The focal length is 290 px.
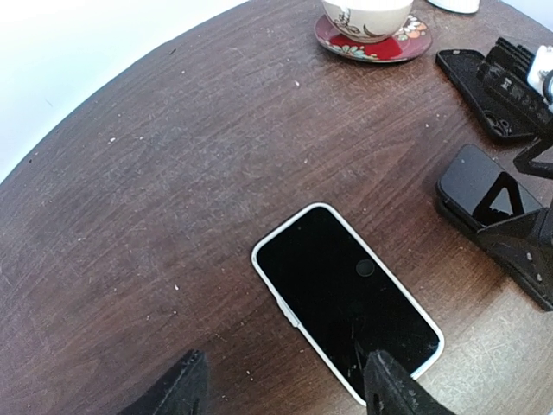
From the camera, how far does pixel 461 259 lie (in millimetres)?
201

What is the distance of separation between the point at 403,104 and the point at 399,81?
38 millimetres

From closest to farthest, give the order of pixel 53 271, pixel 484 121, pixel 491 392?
pixel 491 392
pixel 484 121
pixel 53 271

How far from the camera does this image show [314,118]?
28.4 centimetres

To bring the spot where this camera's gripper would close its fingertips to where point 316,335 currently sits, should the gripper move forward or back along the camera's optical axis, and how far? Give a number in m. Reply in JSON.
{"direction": "forward", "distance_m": 0.096}

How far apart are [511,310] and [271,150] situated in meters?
0.258

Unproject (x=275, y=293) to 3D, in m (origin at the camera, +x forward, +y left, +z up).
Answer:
(0.207, 0.007, -0.056)

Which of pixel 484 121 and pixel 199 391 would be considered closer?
pixel 199 391

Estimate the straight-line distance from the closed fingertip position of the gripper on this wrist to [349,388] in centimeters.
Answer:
10.9

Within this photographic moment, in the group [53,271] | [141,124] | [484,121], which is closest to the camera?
[484,121]

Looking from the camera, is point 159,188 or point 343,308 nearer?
point 343,308

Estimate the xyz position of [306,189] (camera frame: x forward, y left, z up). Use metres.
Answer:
(0.251, -0.019, 0.023)

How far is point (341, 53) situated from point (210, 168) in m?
0.202

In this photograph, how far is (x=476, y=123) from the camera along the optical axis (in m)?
0.251

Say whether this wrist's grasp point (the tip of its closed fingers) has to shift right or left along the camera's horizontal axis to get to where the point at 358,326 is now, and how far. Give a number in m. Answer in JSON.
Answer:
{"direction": "right", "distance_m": 0.050}

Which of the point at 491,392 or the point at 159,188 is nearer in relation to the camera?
the point at 491,392

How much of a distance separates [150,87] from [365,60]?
0.300 metres

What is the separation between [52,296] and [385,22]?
493 millimetres

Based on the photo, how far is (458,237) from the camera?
20.9 centimetres

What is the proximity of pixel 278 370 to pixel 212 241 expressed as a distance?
12.0 cm

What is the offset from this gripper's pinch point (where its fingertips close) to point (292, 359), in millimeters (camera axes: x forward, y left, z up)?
(101, -5, -51)

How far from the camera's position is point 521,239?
0.121 metres

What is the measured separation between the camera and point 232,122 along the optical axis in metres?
0.303

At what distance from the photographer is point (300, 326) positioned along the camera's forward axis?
19.5cm

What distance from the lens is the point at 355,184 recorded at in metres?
0.245

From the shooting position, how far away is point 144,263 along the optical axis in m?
0.249

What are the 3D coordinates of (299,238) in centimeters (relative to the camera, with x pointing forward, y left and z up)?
(22.1, -1.1, -1.7)
